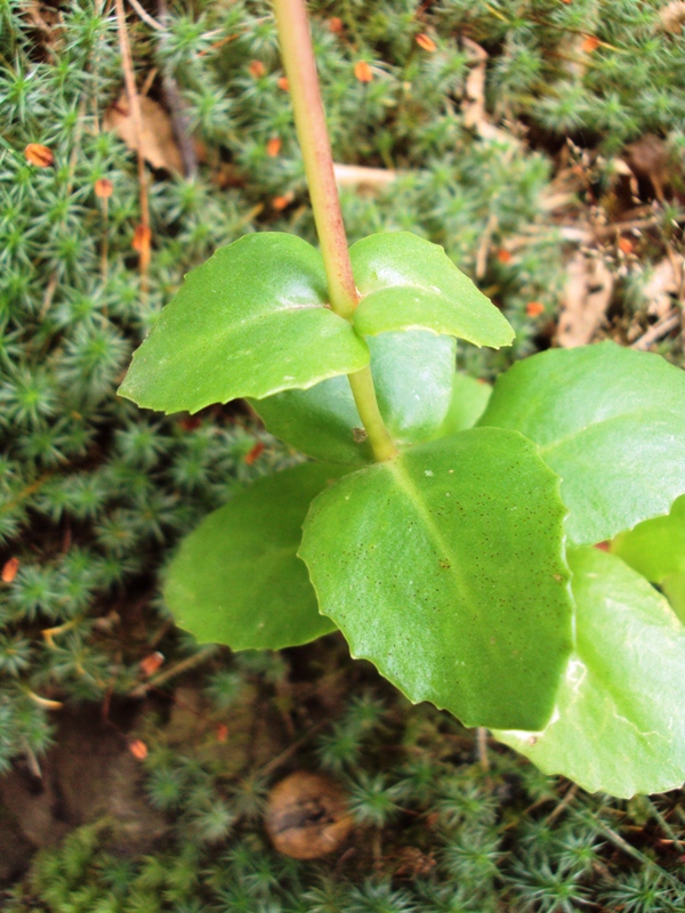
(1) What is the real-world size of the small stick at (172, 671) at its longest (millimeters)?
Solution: 20
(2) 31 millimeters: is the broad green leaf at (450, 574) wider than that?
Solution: yes
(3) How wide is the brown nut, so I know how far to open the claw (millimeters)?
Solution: 17
